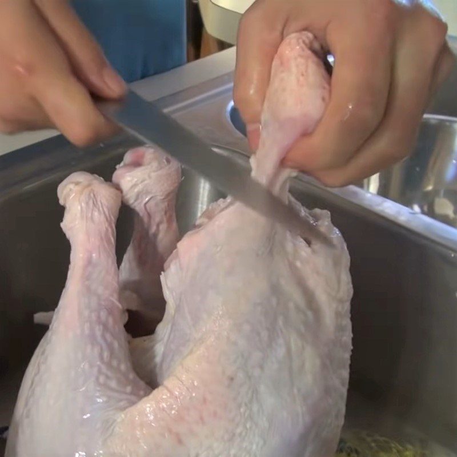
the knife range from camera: 27.3 inches
